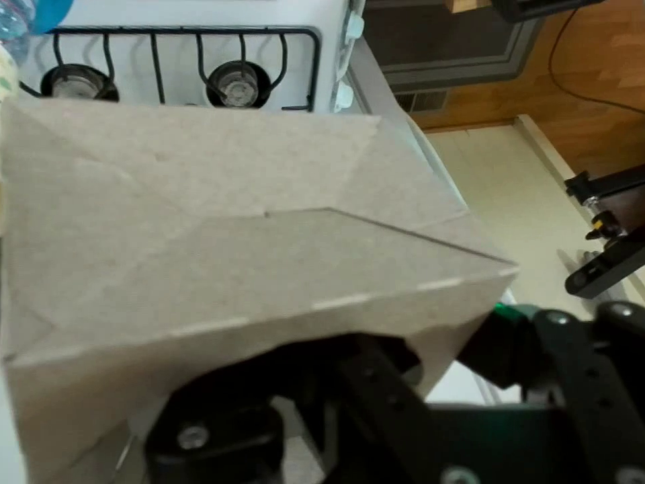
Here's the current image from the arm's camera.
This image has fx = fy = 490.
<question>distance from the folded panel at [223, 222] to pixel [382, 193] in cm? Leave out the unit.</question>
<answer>5</answer>
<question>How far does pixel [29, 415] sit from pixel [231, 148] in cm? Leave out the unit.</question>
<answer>8</answer>
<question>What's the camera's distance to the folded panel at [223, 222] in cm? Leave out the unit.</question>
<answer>12</answer>
